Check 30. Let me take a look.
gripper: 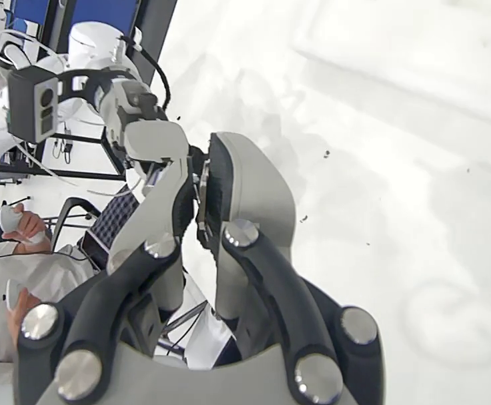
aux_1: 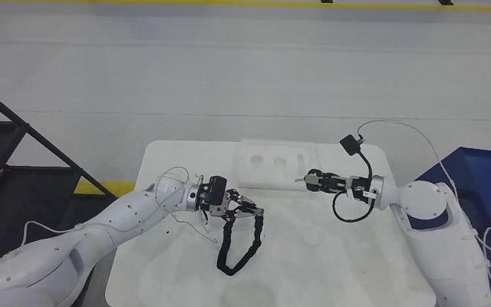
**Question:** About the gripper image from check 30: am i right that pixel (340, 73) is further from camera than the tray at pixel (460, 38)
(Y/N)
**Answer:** Y

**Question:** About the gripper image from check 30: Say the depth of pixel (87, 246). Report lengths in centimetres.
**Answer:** 90.2 cm or so.

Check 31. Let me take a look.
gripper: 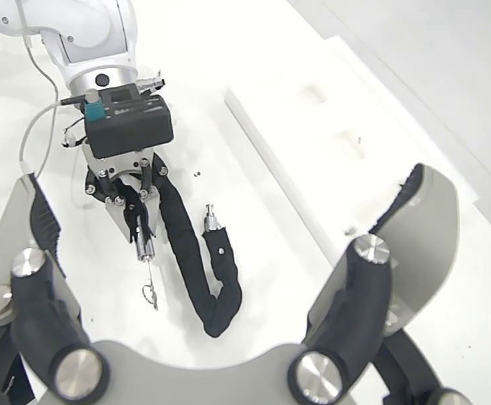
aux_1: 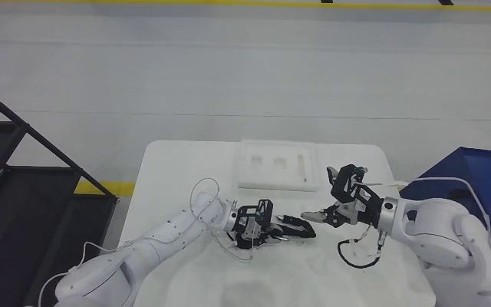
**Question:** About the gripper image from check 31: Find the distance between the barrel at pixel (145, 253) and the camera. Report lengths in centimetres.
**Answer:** 33.7 cm, roughly.

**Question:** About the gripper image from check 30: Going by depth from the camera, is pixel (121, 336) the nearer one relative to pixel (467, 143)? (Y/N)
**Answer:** Y

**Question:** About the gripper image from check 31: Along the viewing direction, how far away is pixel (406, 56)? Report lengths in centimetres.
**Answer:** I'd say 123.0 cm.

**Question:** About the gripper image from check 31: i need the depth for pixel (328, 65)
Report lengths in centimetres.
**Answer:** 46.7 cm, roughly.

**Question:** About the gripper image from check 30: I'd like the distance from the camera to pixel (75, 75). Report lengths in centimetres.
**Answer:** That's 29.8 cm.

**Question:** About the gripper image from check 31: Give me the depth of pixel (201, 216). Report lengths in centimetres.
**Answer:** The depth is 42.6 cm.

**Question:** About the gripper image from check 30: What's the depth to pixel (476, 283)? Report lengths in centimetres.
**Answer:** Its depth is about 28.0 cm.

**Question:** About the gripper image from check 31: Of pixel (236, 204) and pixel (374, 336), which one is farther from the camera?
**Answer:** It would be pixel (236, 204).

